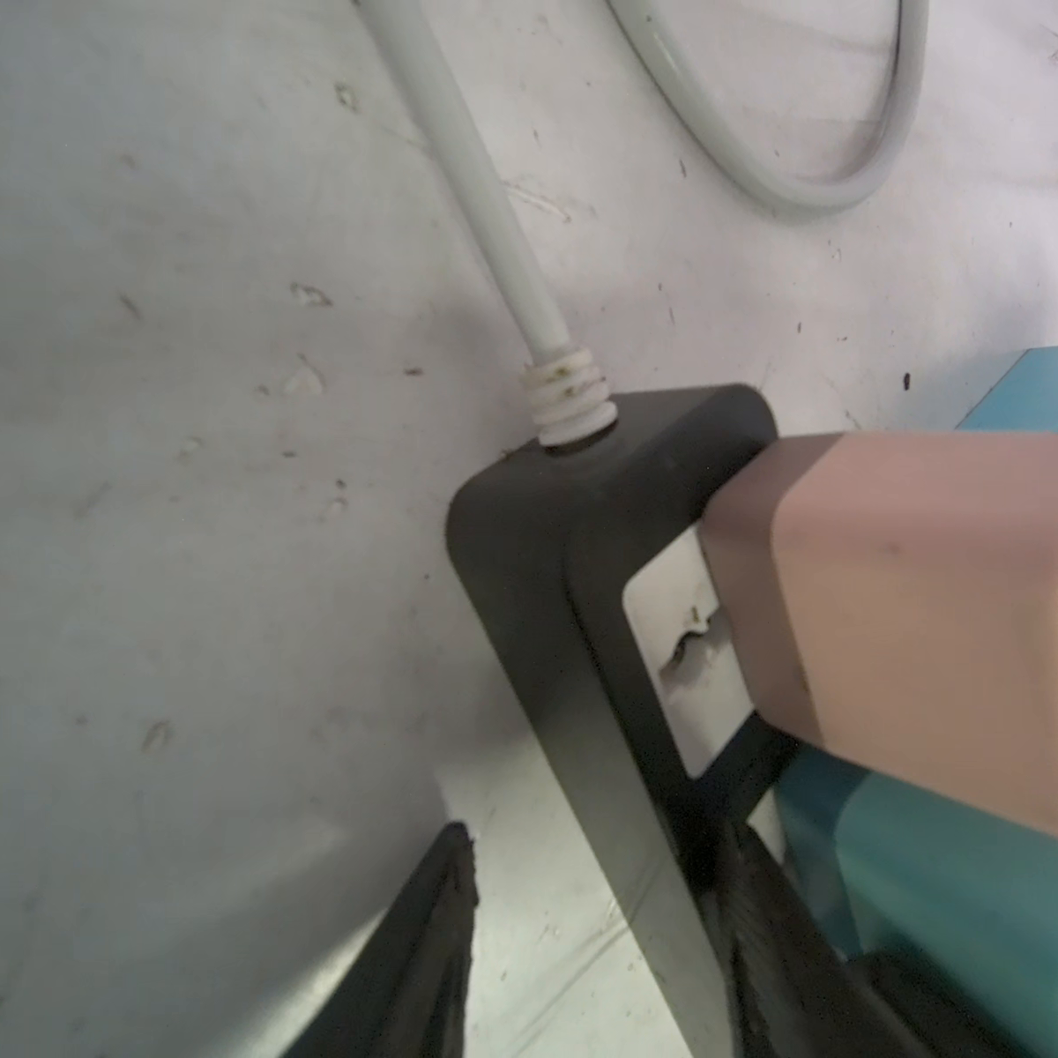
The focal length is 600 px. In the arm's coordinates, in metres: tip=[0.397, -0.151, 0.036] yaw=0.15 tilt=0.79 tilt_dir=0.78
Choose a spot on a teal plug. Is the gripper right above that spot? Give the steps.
Teal plug: at (988, 907)
Spot straight below the gripper: (527, 813)
Error right in the image ≈ 0.027 m
Error up in the image ≈ 0.005 m (as if seen from straight overhead; perspective puts the point's pixel below the landing spot)
Image right, in the arm's axes = (cos(yaw), sin(yaw)) = (cos(0.15), sin(0.15)) = (0.989, 0.149)
Image up, in the arm's axes = (-sin(yaw), cos(yaw)) = (-0.149, 0.989)
Move = error right · image right + error up · image up = 0.027 · (0.989, 0.149) + 0.005 · (-0.149, 0.989) = (0.026, 0.009) m
Goal = tip + move = (0.397, -0.151) + (0.026, 0.009) = (0.423, -0.142) m
Length of the move = √(0.026² + 0.009²) = 0.028 m
Lined up (within 0.02 m)? 0.028 ≥ 0.02, so no
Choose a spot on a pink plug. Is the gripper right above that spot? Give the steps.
Pink plug: at (952, 622)
Spot straight below the gripper: (527, 813)
Error right in the image ≈ 0.011 m
Error up in the image ≈ 0.041 m
Image right, in the arm's axes = (cos(yaw), sin(yaw)) = (cos(0.15), sin(0.15)) = (0.989, 0.149)
Image up, in the arm's axes = (-sin(yaw), cos(yaw)) = (-0.149, 0.989)
Move = error right · image right + error up · image up = 0.011 · (0.989, 0.149) + 0.041 · (-0.149, 0.989) = (0.005, 0.042) m
Goal = tip + move = (0.397, -0.151) + (0.005, 0.042) = (0.402, -0.109) m
Length of the move = √(0.005² + 0.042²) = 0.042 m
Lined up (within 0.02 m)? 0.042 ≥ 0.02, so no
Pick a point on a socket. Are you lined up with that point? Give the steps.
Socket: at (549, 550)
Spot straight below the gripper: (527, 813)
Error right in the image ≈ -0.015 m (as if seen from straight overhead; perspective puts the point's pixel right of the landing spot)
Error up in the image ≈ 0.048 m
Image right, in the arm's axes = (cos(yaw), sin(yaw)) = (cos(0.15), sin(0.15)) = (0.989, 0.149)
Image up, in the arm's axes = (-sin(yaw), cos(yaw)) = (-0.149, 0.989)
Move = error right · image right + error up · image up = -0.015 · (0.989, 0.149) + 0.048 · (-0.149, 0.989) = (-0.022, 0.045) m
Goal = tip + move = (0.397, -0.151) + (-0.022, 0.045) = (0.375, -0.106) m
Length of the move = √((-0.022)² + 0.045²) = 0.050 m
Lined up (within 0.02 m)? 0.050 ≥ 0.02, so no
